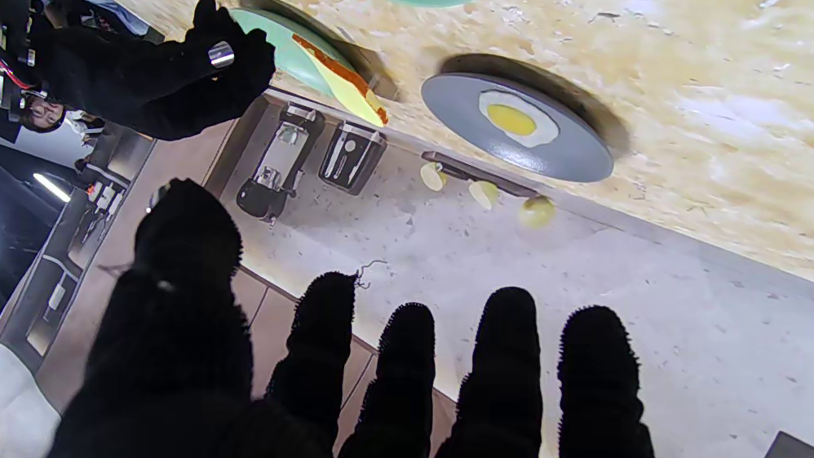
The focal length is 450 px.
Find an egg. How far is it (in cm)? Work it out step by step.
Position in the image: (512, 114)
Opposite edges: (480, 95), (552, 140)
Size in pixels = sqrt((552 - 480)^2 + (140 - 95)^2) = 85 px
Actual size: about 7.6 cm
Depth = focal length * actual size / size in pixels = 450 * 7.6 / 85 = 40.2 cm
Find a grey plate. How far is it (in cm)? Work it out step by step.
Position in the image: (571, 159)
Opposite edges: (422, 89), (613, 161)
Size in pixels = sqrt((613 - 422)^2 + (161 - 89)^2) = 204 px
Actual size: about 17.1 cm
Depth = focal length * actual size / size in pixels = 450 * 17.1 / 204 = 37.7 cm
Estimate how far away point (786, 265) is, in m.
0.423
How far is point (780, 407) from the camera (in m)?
0.461
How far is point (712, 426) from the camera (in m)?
0.488
